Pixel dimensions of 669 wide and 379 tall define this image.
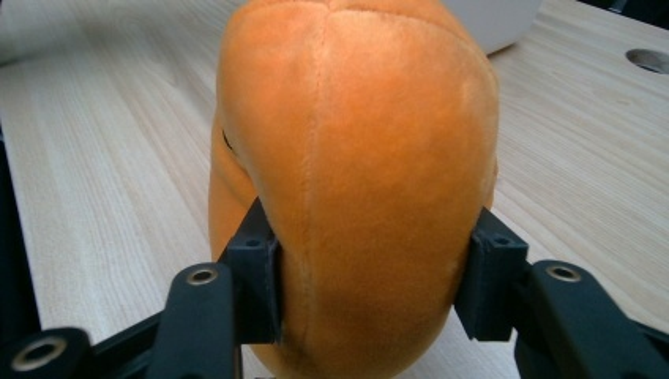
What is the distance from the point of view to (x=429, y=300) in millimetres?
78

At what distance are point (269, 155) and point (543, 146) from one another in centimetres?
24.9

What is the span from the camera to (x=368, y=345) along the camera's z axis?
7.9 centimetres

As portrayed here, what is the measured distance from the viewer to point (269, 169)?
0.070 m

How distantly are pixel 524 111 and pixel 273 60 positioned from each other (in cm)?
27.2

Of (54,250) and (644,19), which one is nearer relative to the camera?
(54,250)

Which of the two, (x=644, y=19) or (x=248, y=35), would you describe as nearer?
(x=248, y=35)

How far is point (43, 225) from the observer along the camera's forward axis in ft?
0.667

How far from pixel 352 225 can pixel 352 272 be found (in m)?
0.011

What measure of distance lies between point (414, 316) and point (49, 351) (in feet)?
0.223

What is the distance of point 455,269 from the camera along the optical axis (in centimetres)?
7.9

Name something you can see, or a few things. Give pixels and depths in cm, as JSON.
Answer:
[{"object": "plush ball", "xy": [352, 182], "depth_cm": 6.6}, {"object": "tabletop", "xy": [101, 196], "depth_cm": 21.8}]

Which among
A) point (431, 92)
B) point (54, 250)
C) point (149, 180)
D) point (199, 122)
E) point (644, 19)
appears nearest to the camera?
point (431, 92)

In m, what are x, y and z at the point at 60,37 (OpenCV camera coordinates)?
(-0.286, -0.161, 0.358)

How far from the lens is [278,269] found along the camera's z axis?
77 millimetres

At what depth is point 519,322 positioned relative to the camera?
7.1 cm

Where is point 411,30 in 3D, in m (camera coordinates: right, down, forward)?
(0.015, -0.031, 0.066)

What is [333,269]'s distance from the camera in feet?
0.235
